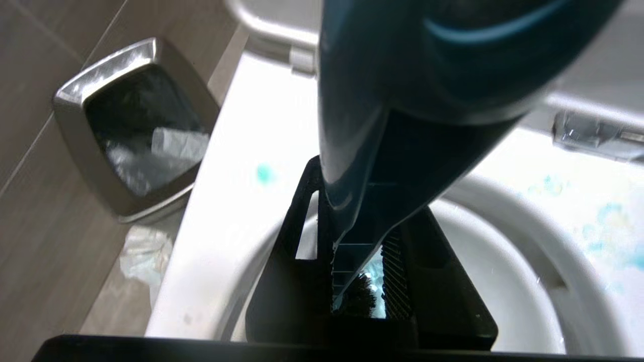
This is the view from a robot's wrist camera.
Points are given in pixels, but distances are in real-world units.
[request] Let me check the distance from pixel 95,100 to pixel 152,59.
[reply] Approx. 3.8 in
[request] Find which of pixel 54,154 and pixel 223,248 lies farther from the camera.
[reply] Pixel 54,154
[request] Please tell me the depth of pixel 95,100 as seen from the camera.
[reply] Approx. 17.2 in
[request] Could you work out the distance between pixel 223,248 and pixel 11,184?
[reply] Approx. 15.2 in
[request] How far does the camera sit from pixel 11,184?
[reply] Approx. 16.6 in
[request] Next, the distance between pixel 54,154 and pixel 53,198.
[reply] Approx. 2.8 in
